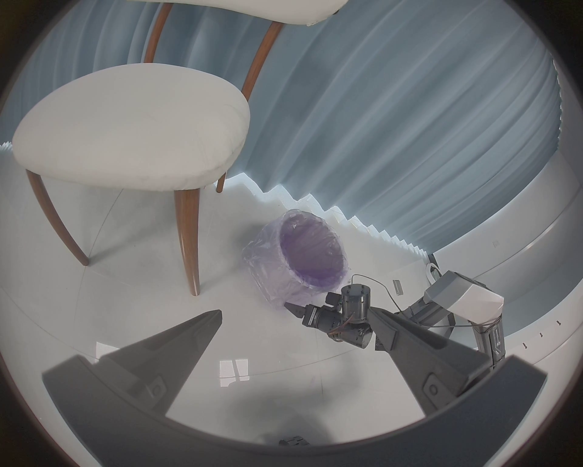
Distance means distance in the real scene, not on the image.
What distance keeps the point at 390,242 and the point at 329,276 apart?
1188mm

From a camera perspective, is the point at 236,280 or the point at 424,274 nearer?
the point at 236,280

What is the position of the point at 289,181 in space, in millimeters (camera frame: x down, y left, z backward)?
(-267, 11, -776)

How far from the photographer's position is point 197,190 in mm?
141

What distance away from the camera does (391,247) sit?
49.41 inches

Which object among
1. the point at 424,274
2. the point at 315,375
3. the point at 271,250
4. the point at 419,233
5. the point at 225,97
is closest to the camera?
the point at 225,97

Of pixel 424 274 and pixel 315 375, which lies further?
pixel 424 274

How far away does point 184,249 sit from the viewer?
0.684 feet

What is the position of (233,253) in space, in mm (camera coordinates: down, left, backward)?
(70, 209, -539)

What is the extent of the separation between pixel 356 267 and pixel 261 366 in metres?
0.69

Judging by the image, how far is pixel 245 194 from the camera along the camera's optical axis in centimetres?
70.4

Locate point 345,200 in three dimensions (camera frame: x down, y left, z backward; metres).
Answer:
(-0.213, -0.340, -0.960)

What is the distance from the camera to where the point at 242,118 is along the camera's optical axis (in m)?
0.17

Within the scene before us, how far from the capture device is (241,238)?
0.58 meters

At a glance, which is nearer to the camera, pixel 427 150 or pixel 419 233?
pixel 427 150

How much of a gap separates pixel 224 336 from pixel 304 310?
0.27 meters

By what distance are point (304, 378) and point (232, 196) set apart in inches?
30.28

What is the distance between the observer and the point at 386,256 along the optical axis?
1.13m

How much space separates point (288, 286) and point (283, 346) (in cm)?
28.7

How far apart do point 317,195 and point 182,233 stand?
799 millimetres

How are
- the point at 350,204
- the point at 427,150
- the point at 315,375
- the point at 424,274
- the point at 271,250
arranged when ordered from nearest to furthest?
the point at 271,250 → the point at 315,375 → the point at 427,150 → the point at 350,204 → the point at 424,274

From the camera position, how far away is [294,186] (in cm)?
77.3

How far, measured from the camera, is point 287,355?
442mm
